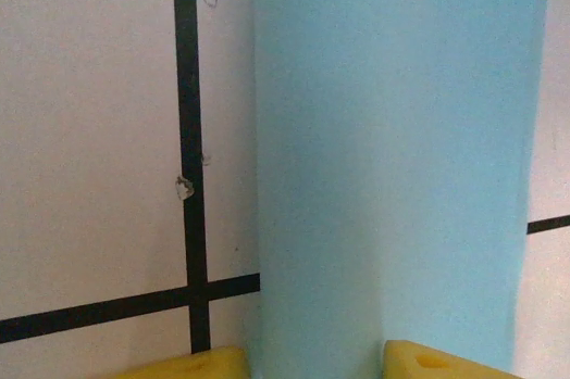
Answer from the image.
forward gap from the jaw tips along the tool axis to the teal sheet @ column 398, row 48 (centimetres): 3.3
L/R of the teal sheet w.r.t. gripper: right
